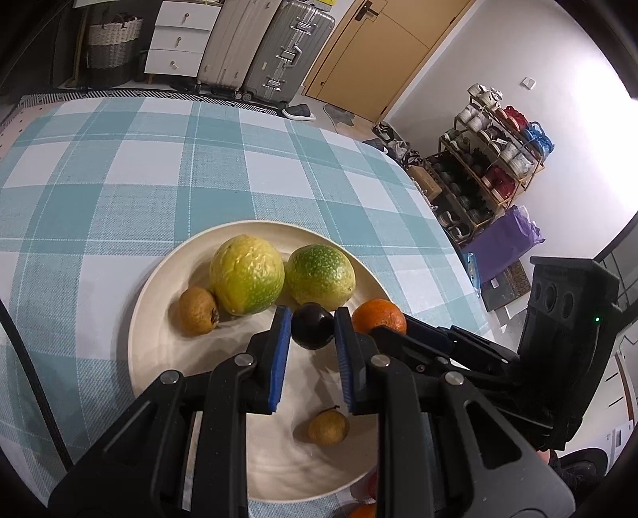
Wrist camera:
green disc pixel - No green disc visible.
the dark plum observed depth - 12 cm.
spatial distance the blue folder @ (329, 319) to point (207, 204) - Not found.
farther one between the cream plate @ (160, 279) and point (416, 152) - Point (416, 152).
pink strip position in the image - No pink strip in view.
